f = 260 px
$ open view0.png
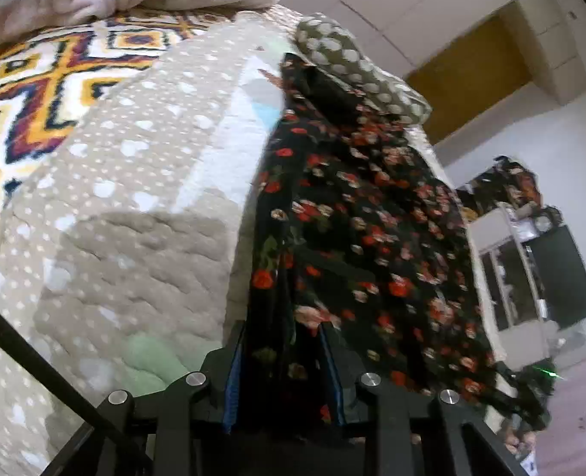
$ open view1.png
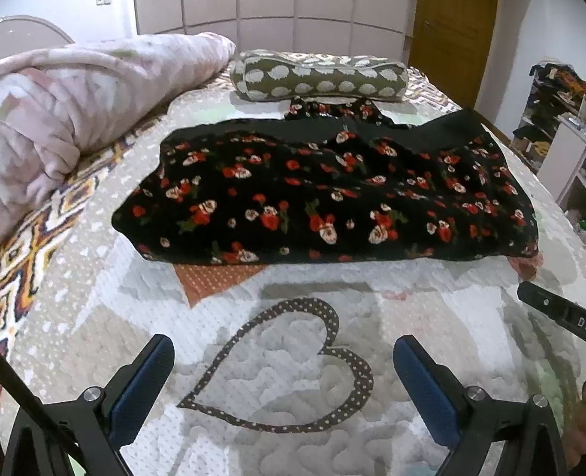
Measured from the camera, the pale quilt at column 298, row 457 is 12.0 cm away.
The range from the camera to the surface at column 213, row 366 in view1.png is 16.4 cm.
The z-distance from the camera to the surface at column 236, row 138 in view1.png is 29.2 cm.
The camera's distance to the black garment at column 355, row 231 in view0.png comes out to 22.1 cm.
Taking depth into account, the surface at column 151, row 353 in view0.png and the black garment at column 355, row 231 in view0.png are 18.0 cm apart.
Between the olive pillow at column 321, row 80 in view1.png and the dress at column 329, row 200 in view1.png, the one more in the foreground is the dress.
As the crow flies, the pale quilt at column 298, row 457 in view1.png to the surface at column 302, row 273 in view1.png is 14.7 cm.
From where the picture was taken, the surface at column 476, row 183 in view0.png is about 209.9 cm away.
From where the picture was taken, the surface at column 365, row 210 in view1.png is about 20.3 cm away.
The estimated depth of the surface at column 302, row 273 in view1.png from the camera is 22.5 cm.
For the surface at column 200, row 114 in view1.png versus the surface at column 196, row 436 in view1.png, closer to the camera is the surface at column 196, row 436 in view1.png.
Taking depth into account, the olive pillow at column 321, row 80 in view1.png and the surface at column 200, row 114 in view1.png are 26.8 cm apart.
